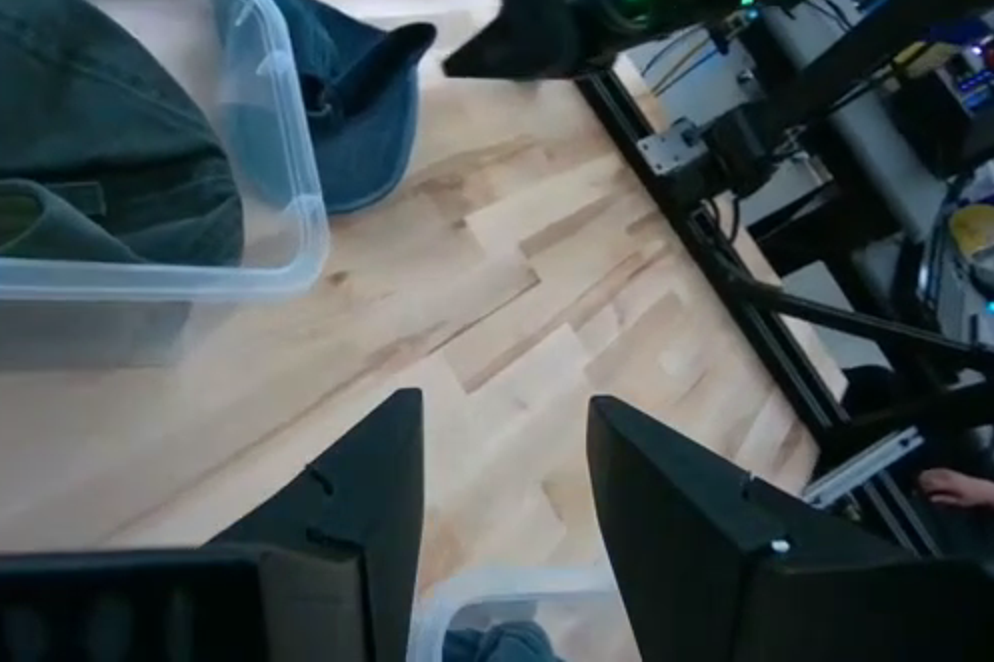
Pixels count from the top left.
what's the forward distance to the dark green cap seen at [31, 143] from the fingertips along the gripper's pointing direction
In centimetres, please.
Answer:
20 centimetres
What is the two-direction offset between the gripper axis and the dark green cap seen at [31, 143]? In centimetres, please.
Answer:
20 centimetres to the left, then 3 centimetres up
